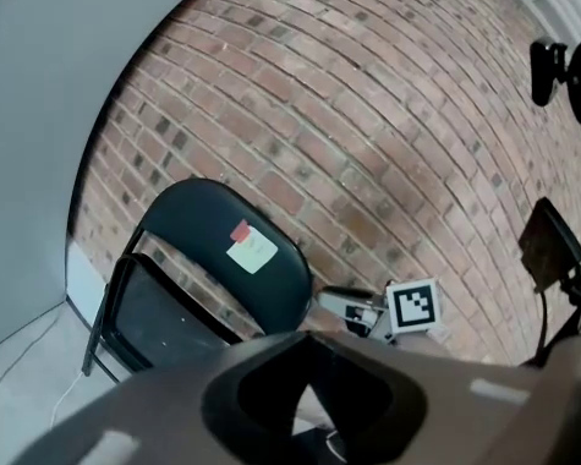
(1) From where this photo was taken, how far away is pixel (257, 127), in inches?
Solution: 14.5 inches
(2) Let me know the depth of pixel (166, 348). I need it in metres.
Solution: 0.470 metres
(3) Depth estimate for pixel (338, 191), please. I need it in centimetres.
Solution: 37.7 centimetres
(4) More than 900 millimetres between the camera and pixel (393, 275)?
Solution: No
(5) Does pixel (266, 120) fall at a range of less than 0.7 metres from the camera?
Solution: Yes
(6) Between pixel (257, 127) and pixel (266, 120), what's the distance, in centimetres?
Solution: 2.4 centimetres
